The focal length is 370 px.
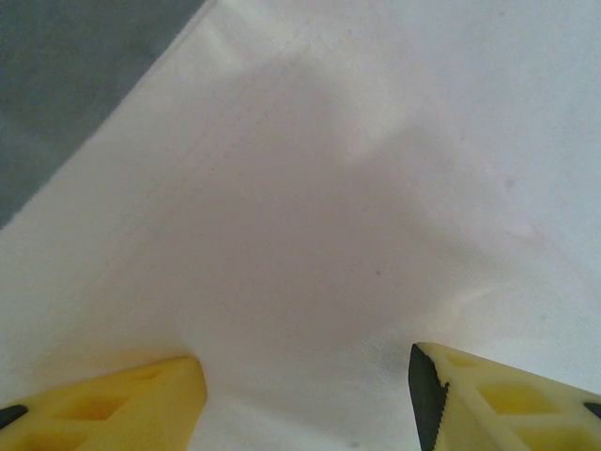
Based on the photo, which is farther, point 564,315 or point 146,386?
point 564,315

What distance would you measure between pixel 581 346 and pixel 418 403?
5.7cm

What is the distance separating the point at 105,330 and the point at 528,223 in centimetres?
10.8

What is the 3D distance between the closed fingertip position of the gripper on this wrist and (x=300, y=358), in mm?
2

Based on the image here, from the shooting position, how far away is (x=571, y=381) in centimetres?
10.8

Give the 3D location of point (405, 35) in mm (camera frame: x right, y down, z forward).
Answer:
(23, -41, 79)

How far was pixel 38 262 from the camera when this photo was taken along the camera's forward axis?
8.2 cm

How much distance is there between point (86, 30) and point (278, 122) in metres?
0.041

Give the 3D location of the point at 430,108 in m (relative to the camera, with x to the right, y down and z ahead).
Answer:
(0.030, -0.027, 0.083)

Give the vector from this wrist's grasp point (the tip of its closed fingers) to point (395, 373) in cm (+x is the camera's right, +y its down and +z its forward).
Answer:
(2.6, 0.6, 0.7)

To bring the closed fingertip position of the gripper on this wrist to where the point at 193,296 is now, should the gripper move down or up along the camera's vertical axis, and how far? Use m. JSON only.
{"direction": "up", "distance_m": 0.018}

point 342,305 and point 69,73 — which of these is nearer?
point 69,73

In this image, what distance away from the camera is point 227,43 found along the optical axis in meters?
0.075

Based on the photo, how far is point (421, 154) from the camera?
0.281ft

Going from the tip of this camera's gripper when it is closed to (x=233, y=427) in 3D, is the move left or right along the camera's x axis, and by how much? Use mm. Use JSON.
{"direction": "left", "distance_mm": 18}

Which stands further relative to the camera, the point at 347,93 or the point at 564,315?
the point at 564,315

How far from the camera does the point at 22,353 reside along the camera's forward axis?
8.7 centimetres

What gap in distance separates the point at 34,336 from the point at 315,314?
0.220 feet

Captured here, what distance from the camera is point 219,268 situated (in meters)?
0.087

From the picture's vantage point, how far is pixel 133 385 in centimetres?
7.3

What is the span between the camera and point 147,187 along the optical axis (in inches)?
3.17

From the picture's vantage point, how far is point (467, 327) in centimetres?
9.9

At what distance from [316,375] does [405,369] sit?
0.96 inches

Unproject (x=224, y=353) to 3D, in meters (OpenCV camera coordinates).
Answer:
(-0.018, 0.032, 0.093)

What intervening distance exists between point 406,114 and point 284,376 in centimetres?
7.2
